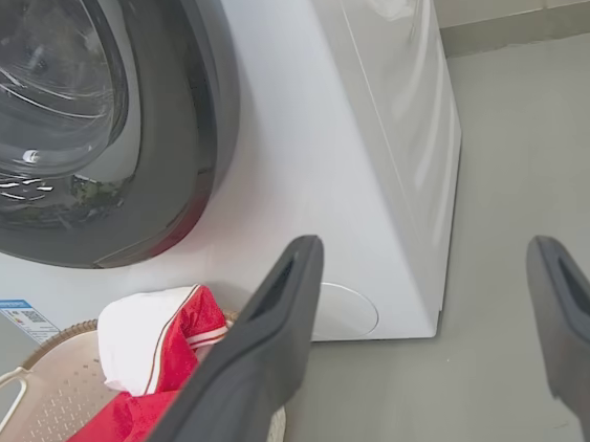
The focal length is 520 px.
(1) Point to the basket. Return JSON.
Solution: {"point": [43, 410]}
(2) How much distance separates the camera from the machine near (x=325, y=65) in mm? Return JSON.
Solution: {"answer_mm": 354}
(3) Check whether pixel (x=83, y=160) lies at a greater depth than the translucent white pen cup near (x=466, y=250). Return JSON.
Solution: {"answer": null}
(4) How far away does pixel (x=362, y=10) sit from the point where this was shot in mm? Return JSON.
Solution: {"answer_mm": 408}
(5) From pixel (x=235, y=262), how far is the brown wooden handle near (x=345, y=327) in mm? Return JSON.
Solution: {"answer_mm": null}
